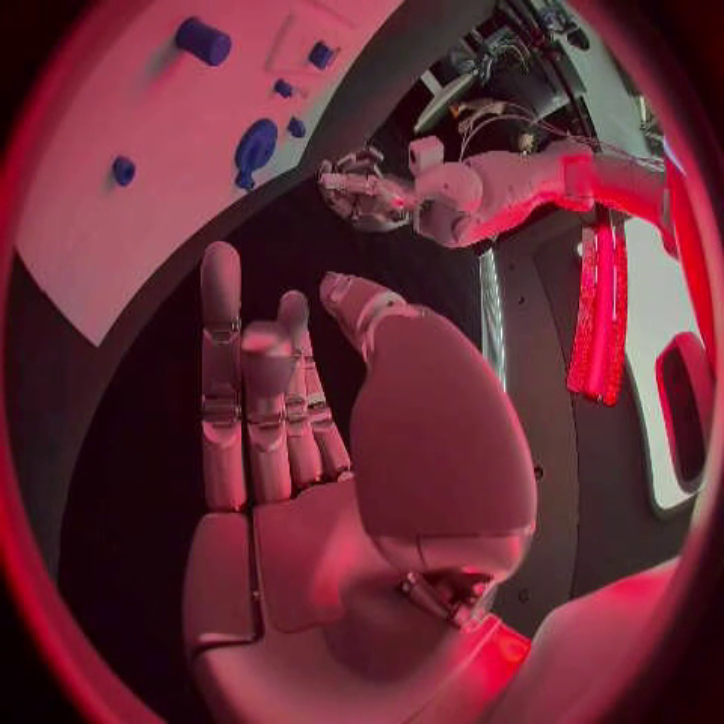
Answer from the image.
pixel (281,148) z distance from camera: 9.1in.
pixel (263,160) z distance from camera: 7.5in.
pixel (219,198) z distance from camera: 7.6in.
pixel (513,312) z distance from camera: 60.0in.
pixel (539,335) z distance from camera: 48.8in.
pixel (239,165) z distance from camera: 6.8in.
